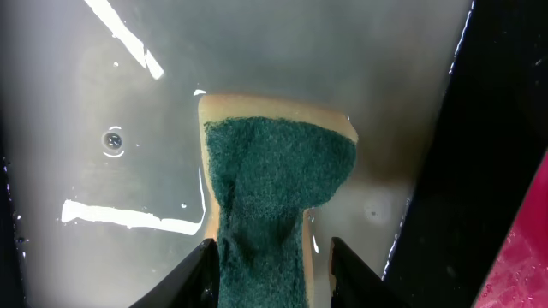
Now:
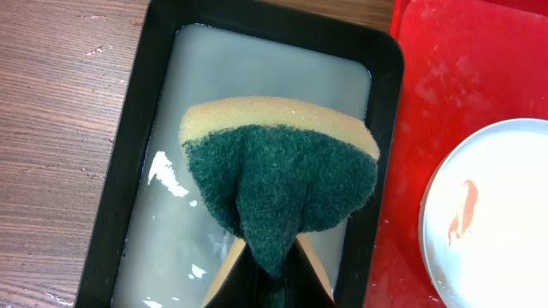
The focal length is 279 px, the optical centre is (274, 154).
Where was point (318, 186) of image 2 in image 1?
on the gripper
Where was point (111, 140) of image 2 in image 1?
out of view
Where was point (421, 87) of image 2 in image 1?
out of view
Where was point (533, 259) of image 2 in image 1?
out of view
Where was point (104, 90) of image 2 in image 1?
out of view
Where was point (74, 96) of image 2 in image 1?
out of view
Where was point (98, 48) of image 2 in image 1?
out of view
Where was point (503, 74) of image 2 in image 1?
out of view
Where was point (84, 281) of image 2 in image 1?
out of view
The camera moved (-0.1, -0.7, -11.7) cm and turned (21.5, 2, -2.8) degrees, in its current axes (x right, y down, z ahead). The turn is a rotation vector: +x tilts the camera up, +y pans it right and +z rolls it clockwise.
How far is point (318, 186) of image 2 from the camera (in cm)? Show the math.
In image 1: it moves with the camera, so can't triangulate
Depth by eye ~ 7.1 cm
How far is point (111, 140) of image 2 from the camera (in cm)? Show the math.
In image 1: out of view, so can't triangulate
Depth by eye ~ 22.2 cm
